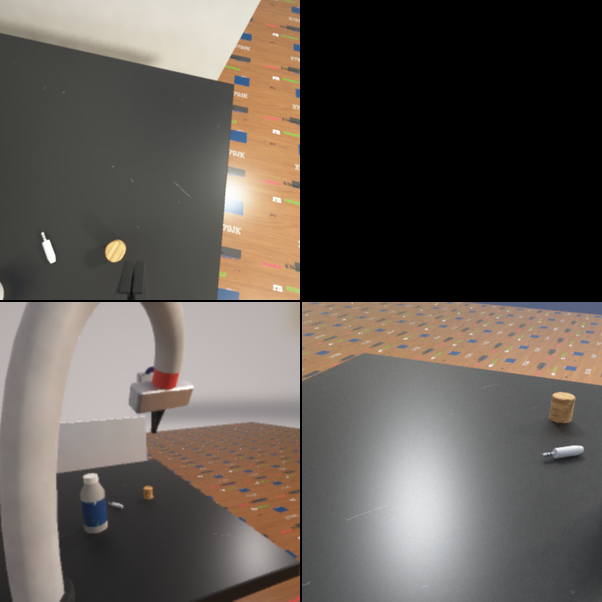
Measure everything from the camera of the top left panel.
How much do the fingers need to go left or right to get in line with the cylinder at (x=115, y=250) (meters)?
0.040 left
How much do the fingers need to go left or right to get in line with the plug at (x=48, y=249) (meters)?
0.136 left
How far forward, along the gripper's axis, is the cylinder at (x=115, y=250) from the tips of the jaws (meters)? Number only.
0.129
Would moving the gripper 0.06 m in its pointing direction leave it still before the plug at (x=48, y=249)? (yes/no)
Yes.
